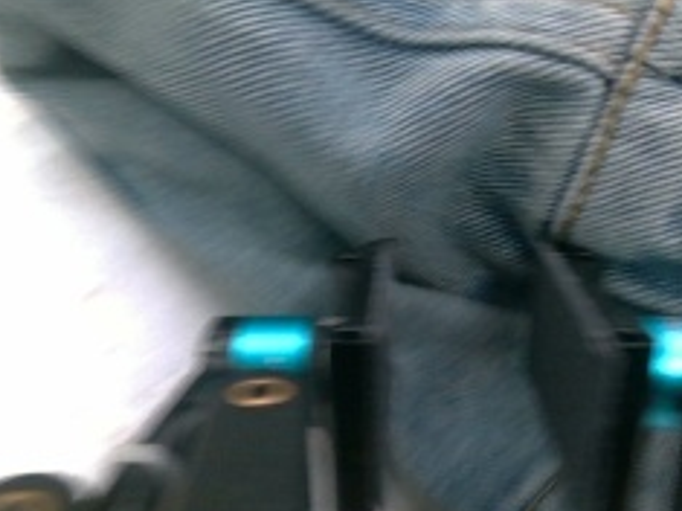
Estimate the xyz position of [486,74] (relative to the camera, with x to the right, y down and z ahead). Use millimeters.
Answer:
(21, -26, 91)

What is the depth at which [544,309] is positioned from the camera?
9.2 centimetres

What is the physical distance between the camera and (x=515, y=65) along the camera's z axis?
0.09 metres

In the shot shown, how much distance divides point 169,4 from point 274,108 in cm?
2.4

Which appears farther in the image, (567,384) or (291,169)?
(291,169)

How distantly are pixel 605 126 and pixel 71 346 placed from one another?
0.10 m

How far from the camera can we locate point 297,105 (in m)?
0.10

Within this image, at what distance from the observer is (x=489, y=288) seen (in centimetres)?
10.1

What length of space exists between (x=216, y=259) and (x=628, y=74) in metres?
0.07

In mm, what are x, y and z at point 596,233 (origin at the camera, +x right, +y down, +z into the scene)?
(39, -3, 92)

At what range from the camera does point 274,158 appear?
0.349ft

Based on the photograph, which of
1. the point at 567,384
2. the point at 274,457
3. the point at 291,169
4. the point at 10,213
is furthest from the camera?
the point at 10,213

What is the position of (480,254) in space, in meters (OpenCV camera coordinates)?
(0.022, 0.000, 0.099)

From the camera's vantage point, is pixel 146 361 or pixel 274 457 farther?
pixel 146 361

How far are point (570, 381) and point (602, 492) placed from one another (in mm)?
15

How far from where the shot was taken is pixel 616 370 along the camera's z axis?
7.3cm

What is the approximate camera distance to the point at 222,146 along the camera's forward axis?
0.11 m

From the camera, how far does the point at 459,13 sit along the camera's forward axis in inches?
3.74

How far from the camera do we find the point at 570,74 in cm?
8.8

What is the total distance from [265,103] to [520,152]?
41 millimetres

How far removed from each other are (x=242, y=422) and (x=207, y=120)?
0.195 feet

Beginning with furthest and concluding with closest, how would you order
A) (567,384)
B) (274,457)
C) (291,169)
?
1. (291,169)
2. (567,384)
3. (274,457)
